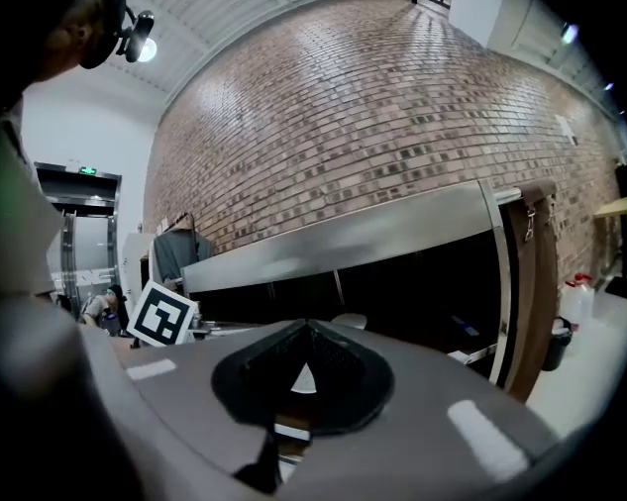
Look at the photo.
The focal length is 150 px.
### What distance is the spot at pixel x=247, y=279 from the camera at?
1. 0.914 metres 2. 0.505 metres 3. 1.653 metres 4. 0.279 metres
4. 0.279 metres

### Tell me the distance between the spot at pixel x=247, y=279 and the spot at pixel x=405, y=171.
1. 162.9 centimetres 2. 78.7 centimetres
2. 78.7 centimetres

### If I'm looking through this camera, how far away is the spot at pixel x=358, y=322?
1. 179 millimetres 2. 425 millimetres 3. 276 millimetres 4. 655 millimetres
2. 425 millimetres

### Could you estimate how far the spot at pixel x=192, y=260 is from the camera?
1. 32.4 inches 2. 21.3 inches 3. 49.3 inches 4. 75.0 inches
1. 32.4 inches

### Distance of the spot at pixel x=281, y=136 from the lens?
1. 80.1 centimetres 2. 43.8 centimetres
1. 80.1 centimetres

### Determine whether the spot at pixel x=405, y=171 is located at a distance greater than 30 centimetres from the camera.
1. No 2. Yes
2. Yes

